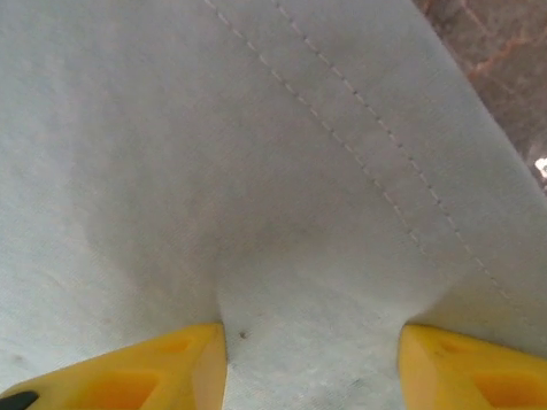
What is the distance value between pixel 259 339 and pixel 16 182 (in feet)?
0.184

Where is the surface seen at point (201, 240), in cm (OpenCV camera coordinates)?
(-1.3, 0.7, 8.7)

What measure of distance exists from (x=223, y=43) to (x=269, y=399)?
79 millimetres

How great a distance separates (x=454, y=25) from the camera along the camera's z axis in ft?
0.204

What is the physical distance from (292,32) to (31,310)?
0.083 m

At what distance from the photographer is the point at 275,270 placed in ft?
0.286

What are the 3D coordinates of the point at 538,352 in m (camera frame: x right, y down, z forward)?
(0.051, 0.029, 0.084)

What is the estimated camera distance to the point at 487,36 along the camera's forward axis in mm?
62

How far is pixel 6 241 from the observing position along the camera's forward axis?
0.312 feet

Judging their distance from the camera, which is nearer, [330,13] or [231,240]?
[330,13]

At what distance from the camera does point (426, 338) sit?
8.1cm

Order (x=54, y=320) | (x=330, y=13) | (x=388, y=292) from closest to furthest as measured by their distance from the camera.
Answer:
1. (x=330, y=13)
2. (x=388, y=292)
3. (x=54, y=320)

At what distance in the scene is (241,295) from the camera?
3.61 inches

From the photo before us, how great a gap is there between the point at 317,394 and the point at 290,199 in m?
0.050

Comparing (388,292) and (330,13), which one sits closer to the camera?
(330,13)

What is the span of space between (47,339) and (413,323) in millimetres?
81

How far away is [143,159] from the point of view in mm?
80

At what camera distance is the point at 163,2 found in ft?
0.218

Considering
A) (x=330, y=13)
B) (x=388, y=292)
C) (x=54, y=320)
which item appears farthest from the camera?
(x=54, y=320)

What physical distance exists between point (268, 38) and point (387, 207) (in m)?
0.034

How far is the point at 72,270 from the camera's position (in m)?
0.096

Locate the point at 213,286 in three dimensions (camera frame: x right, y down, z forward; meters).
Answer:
(-0.012, 0.016, 0.092)
